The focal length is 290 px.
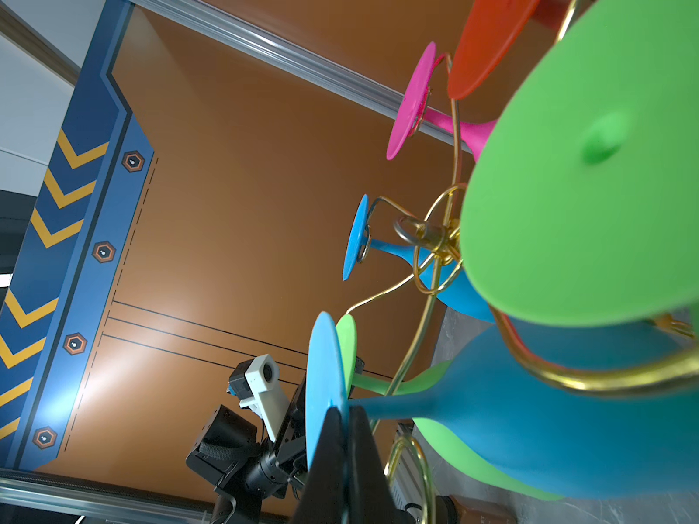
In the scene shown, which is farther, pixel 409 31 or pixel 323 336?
pixel 409 31

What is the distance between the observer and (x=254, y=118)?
68.5 centimetres

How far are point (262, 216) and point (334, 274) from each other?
218 mm

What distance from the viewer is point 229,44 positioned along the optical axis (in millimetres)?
664

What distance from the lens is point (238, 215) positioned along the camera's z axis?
68.8cm

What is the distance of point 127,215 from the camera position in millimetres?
644

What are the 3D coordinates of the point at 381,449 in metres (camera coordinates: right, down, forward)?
(0.083, 0.458, 0.781)

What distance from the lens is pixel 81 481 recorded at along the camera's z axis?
2.128 ft

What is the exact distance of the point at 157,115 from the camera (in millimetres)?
646

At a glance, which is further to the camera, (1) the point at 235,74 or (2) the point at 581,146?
(1) the point at 235,74

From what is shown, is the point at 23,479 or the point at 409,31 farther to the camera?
the point at 23,479

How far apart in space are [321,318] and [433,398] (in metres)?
0.060

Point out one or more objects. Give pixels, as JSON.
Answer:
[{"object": "light-blue wine glass", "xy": [572, 422]}, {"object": "gold wire stand", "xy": [434, 247]}]

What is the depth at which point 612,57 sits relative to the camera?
0.208 ft

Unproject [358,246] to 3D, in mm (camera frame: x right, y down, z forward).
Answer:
(7, -12, 248)

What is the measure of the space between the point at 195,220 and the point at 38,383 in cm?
45.9

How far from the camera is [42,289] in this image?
0.620 metres

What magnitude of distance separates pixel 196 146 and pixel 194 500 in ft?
2.533
